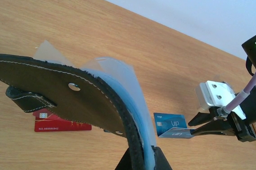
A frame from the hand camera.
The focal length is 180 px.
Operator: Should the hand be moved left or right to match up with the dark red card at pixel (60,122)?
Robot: Left, I think.
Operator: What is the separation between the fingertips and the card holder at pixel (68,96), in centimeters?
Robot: Around 6.2 cm to the card holder at pixel (68,96).
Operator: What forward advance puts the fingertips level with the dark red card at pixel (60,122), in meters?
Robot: That'd be 0.162 m.
